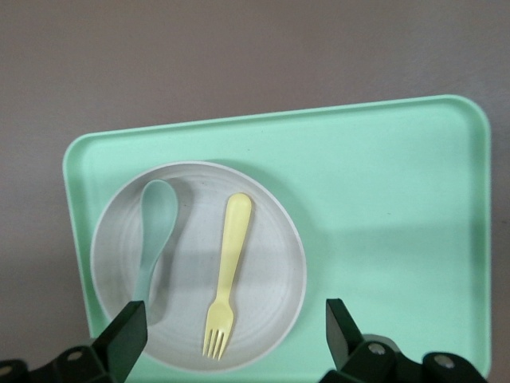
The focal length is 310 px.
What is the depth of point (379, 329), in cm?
28.8
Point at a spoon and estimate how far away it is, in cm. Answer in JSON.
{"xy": [160, 205], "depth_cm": 28.1}
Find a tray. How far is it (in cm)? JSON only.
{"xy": [381, 183], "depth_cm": 27.3}
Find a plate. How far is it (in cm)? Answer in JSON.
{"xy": [269, 282], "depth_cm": 29.4}
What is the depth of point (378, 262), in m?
0.28
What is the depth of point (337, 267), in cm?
28.6
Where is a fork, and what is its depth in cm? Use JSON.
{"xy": [220, 314], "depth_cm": 29.5}
